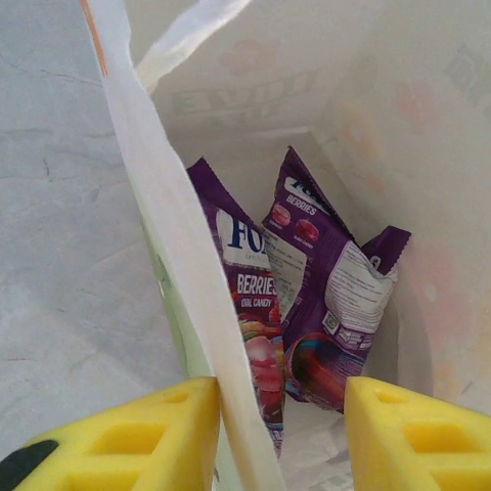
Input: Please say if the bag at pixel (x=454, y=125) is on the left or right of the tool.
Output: right
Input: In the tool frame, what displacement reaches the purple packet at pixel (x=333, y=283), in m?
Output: right 0.034 m; down 0.060 m; forward 0.149 m
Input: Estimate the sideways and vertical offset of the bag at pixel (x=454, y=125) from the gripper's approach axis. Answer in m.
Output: right 0.075 m; up 0.044 m
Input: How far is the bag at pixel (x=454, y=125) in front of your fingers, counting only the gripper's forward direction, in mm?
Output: around 109 mm
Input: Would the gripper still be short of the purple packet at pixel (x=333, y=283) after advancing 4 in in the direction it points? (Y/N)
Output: Y
